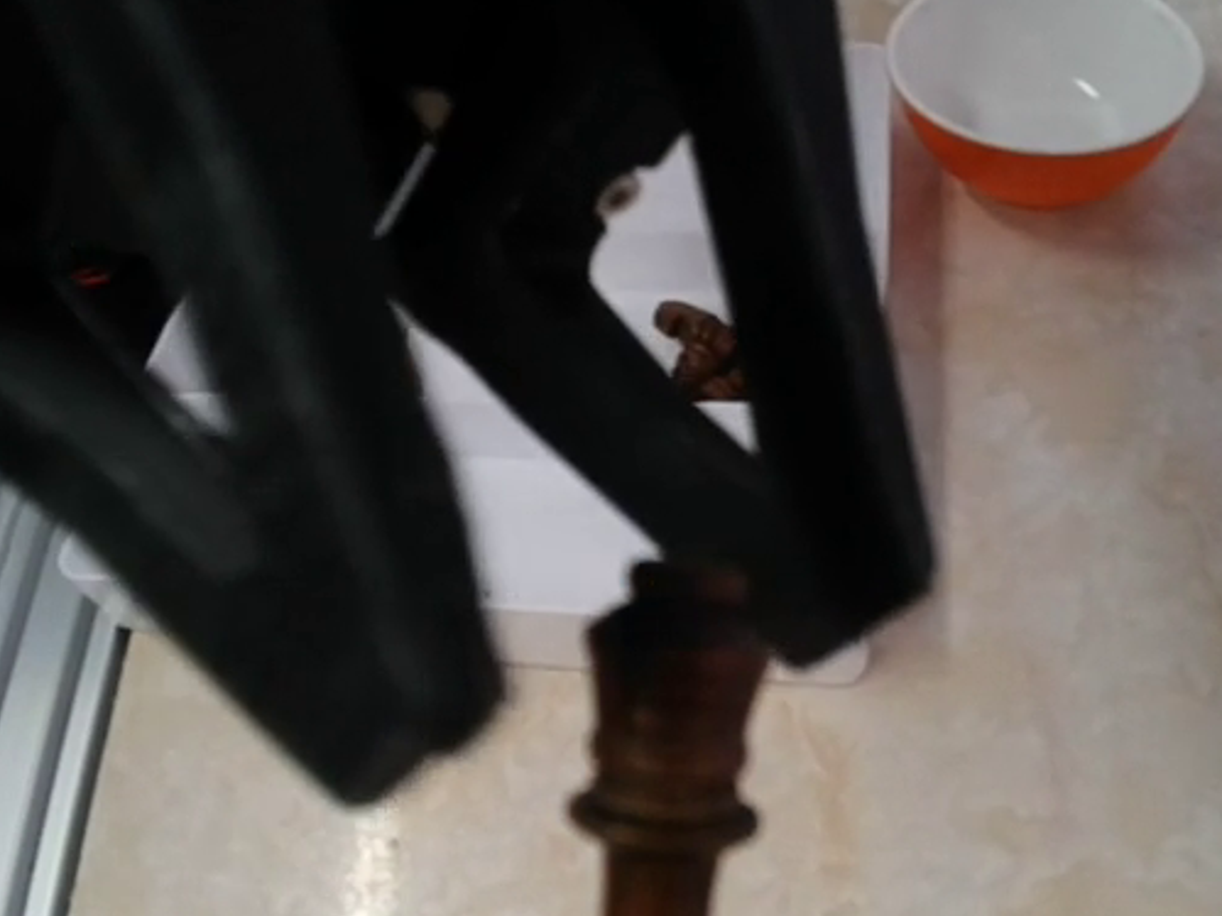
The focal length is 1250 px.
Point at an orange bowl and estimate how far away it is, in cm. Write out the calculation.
Location: (1046, 82)
Opposite edges: (895, 85), (1201, 85)
Apparent span = 1201 - 895 = 306 px
True span ~ 11.2 cm
Distance = focal length * true span / apparent span = 1250 * 11.2 / 306 = 45.8 cm
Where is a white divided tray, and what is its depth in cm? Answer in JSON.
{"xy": [552, 544], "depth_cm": 40.9}
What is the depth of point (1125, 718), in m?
0.34
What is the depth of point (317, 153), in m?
0.07
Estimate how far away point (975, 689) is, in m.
0.35
